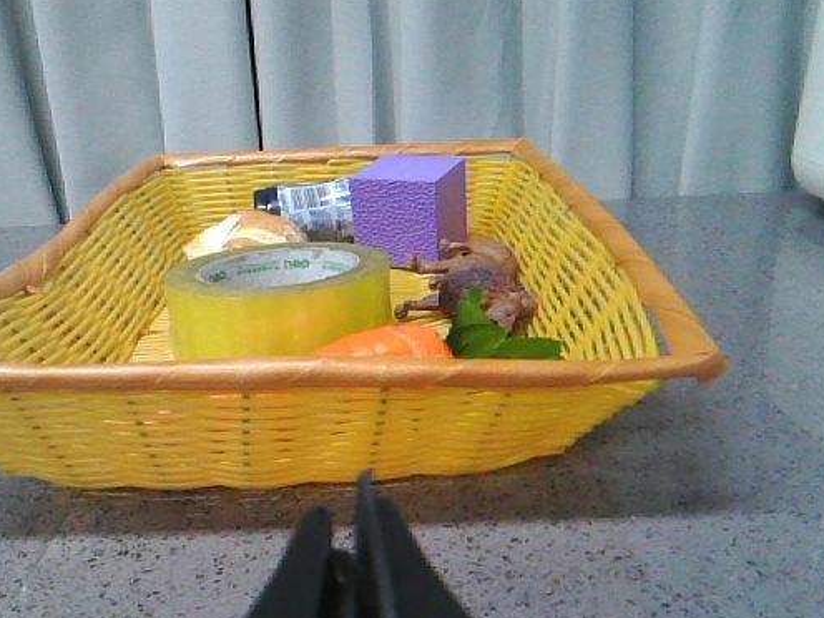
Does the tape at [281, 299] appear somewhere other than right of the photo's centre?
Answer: yes
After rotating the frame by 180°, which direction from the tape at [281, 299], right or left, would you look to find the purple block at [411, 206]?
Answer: left
